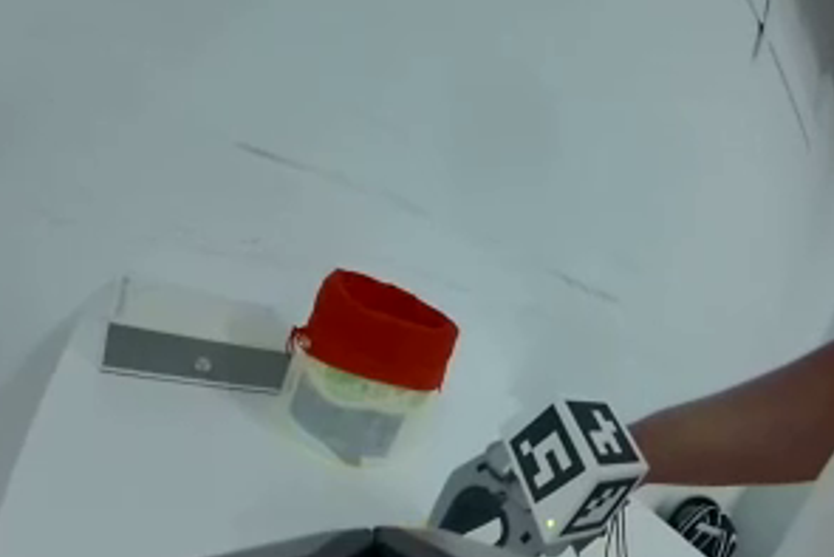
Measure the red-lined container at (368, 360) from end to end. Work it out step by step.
Physical size ≈ 16.9 cm
Opposite edges: (298, 330), (424, 406)
Apparent size = √((424 - 298)² + (406 - 330)²) = 147 px
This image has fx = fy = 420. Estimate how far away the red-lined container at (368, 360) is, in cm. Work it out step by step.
Depth = focal length · physical size / apparent size = 420 · 16.9 / 147 = 48.3 cm
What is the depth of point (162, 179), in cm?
53.4
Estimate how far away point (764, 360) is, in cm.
174.5
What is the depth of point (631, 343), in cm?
110.9
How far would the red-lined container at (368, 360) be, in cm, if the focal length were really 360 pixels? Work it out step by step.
Depth = focal length · physical size / apparent size = 360 · 16.9 / 147 = 41.4 cm
